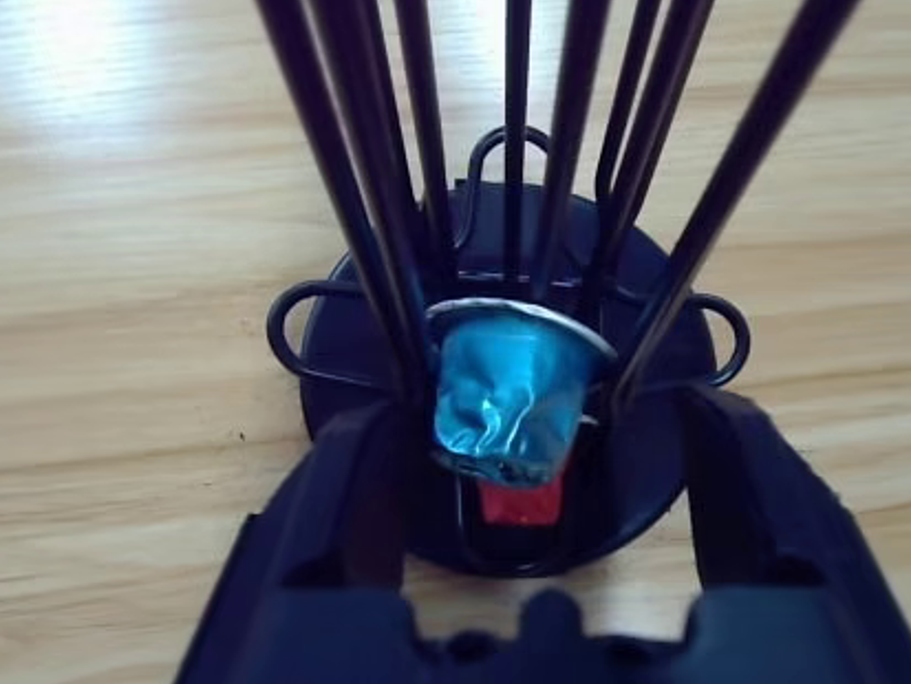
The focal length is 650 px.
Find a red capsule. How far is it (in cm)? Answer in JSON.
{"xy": [523, 506], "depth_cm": 13.7}
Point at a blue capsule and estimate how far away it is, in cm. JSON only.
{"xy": [519, 396], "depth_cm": 10.8}
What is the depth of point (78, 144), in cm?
18.6
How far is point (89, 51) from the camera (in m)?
0.194
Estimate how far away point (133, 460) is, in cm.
16.5
